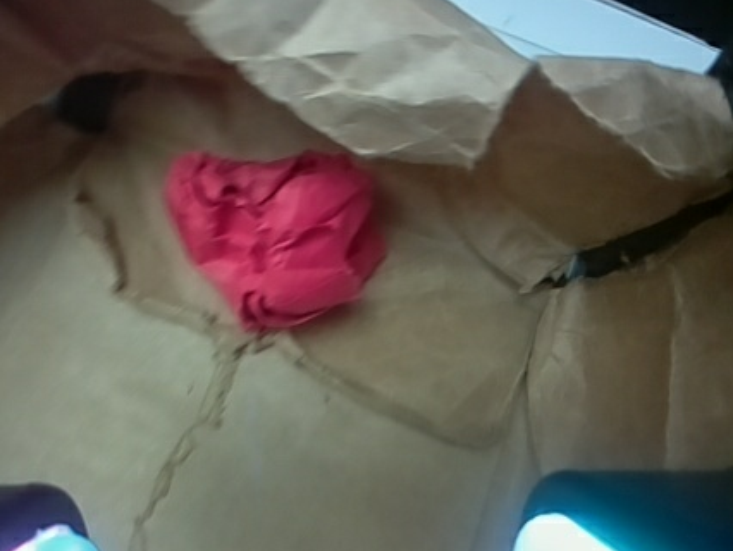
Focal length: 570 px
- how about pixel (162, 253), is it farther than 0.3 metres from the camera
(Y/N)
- N
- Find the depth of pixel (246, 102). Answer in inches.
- 6.8 inches
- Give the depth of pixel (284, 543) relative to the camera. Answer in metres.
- 0.153 metres
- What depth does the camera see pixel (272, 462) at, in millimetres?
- 159 millimetres
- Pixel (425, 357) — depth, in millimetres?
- 171 millimetres
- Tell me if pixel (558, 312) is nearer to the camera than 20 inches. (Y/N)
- Y
